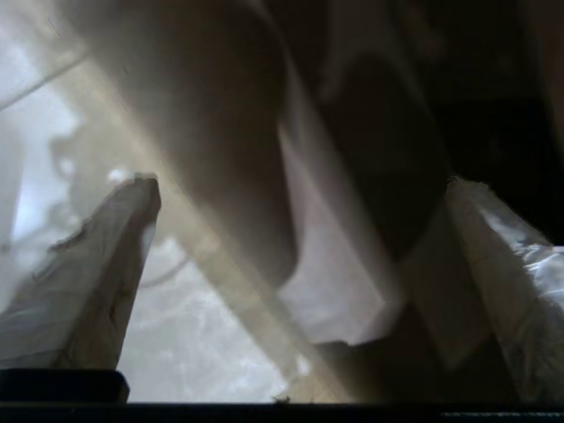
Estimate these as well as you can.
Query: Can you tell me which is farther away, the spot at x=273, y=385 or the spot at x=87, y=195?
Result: The spot at x=273, y=385 is further away.
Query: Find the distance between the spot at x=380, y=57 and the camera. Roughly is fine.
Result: I'd estimate 33 centimeters.
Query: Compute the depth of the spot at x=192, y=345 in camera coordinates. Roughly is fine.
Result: Approximately 56 centimeters.
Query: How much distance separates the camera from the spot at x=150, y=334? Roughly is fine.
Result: Roughly 54 centimeters.
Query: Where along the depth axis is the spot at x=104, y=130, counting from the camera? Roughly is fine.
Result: It's 47 centimeters away.
